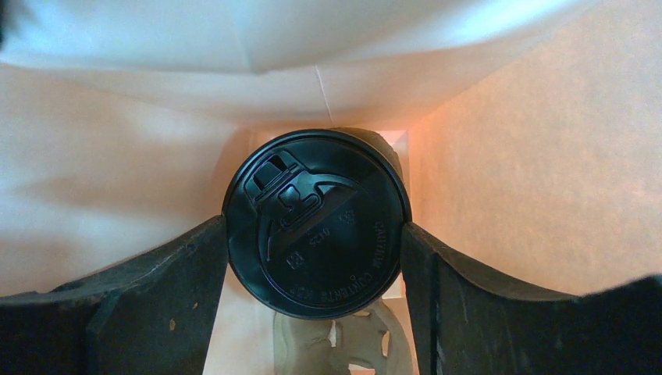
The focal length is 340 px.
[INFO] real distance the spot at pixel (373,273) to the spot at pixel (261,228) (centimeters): 5
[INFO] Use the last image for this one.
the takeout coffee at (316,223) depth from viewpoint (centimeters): 15
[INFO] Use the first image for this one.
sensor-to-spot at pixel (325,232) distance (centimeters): 15
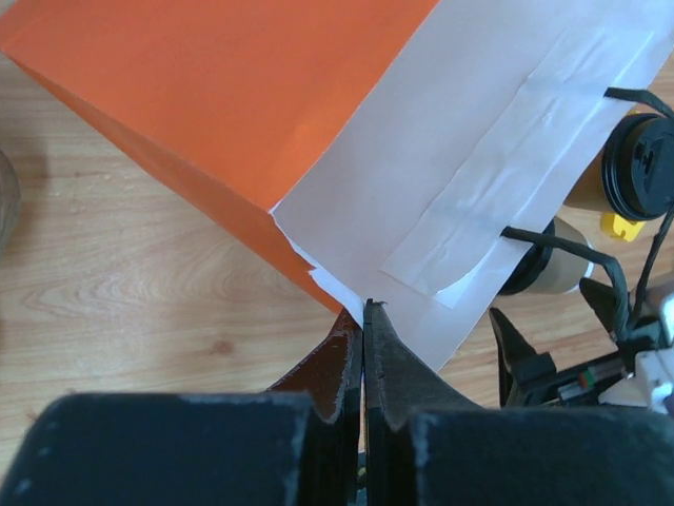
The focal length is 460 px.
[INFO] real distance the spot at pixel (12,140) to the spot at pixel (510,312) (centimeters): 43
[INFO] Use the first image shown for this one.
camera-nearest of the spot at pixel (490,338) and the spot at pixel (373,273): spot at pixel (490,338)
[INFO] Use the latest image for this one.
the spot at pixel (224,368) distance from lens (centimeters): 36
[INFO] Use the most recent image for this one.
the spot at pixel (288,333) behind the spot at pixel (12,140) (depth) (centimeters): 7
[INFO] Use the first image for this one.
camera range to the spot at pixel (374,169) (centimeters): 14
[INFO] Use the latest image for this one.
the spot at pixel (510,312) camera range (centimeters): 44
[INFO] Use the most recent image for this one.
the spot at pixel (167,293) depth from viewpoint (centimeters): 34
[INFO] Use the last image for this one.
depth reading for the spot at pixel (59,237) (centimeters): 32
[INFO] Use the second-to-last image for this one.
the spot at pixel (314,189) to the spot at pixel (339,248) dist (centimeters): 3
